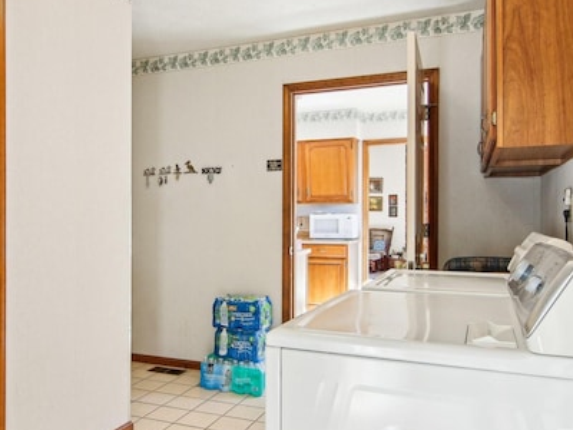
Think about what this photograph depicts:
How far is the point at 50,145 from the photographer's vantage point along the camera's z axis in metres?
2.09

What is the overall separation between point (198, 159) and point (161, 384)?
5.53ft

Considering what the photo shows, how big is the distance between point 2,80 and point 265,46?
84.5 inches

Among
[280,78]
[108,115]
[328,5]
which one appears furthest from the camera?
[280,78]

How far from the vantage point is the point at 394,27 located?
330 cm

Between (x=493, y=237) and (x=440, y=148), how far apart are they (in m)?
0.64

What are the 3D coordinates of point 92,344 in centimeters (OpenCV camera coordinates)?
(-95, 63, 235)

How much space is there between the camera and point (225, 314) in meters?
3.48

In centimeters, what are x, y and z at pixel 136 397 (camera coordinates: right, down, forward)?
(-99, 120, 318)

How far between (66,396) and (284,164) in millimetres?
2083

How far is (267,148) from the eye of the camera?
11.9 ft

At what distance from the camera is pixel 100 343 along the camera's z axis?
7.91 feet

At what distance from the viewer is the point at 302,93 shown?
3617 mm

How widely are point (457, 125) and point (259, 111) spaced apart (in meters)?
1.37

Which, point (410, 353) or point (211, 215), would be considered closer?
point (410, 353)

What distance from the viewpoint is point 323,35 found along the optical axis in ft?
11.4

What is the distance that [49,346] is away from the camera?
6.85ft

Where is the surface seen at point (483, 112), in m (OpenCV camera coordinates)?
(0.91, -0.48, 2.36)

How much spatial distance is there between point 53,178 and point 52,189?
5 centimetres

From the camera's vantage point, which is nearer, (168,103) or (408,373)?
(408,373)

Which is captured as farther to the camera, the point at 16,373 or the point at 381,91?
the point at 381,91

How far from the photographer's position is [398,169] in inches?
329

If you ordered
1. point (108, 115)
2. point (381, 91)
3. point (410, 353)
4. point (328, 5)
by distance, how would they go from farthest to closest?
point (381, 91), point (328, 5), point (108, 115), point (410, 353)
